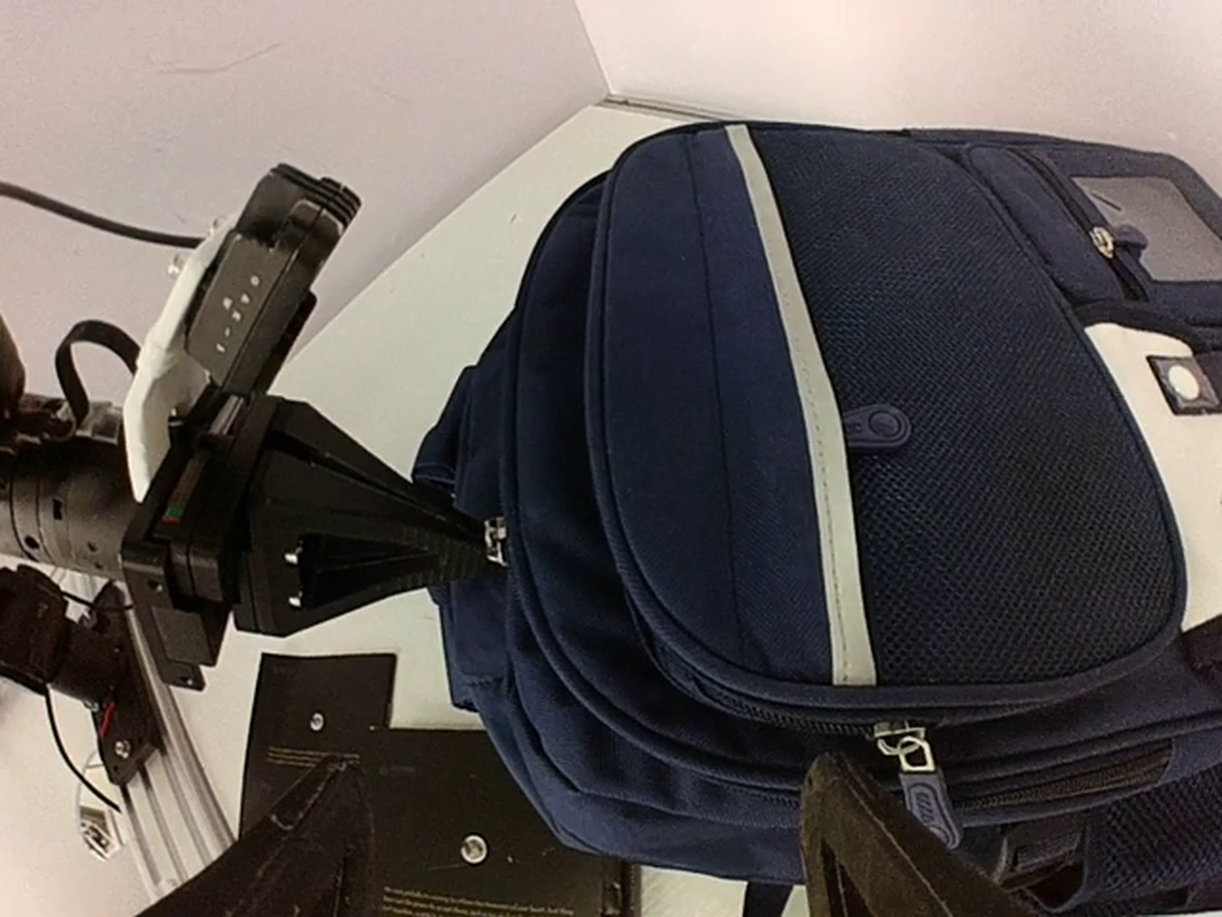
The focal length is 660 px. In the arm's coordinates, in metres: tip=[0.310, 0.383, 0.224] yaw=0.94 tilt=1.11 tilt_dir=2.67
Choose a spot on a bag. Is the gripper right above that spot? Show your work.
Bag: pixel (837, 425)
Where the gripper would land: (691, 818)
Gap right in the image ~ 0.050 m
Gap up in the image ~ 0.082 m
Image right, in the arm's axes = (cos(yaw), sin(yaw)) = (cos(0.94), sin(0.94)) = (0.590, 0.808)
Image up, in the arm's axes = (-sin(yaw), cos(yaw)) = (-0.808, 0.590)
Move = gap right * image right + gap up * image up = 0.050 * (0.590, 0.808) + 0.082 * (-0.808, 0.590) = (-0.037, 0.089) m
New position = tip + move = (0.310, 0.383) + (-0.037, 0.089) = (0.273, 0.472) m
Distance to move = sqrt((-0.037)**2 + 0.089**2) = 0.096 m
Lined up (within 0.02 m)? 0.096 >= 0.02, so no
